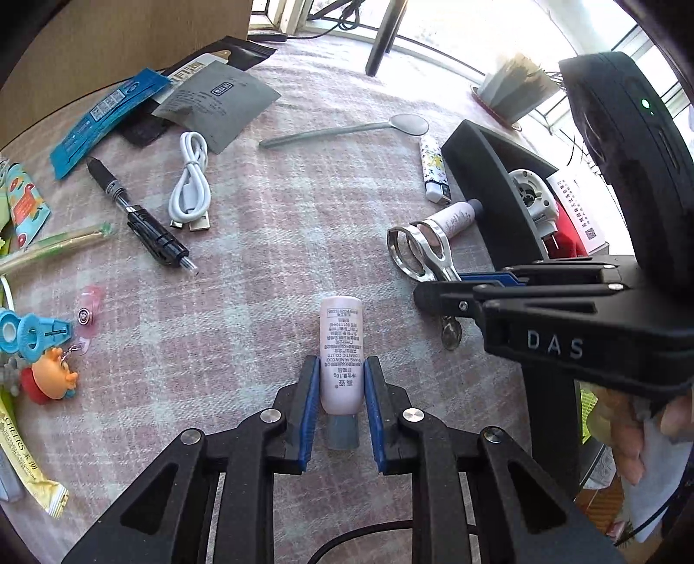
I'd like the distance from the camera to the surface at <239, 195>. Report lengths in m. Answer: 0.141
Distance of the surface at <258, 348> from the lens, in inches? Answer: 4.8
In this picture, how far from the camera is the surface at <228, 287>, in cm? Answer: 12.5
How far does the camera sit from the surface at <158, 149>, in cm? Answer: 13.2
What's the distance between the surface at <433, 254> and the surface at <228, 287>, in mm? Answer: 112
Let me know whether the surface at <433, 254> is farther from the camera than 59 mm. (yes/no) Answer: yes
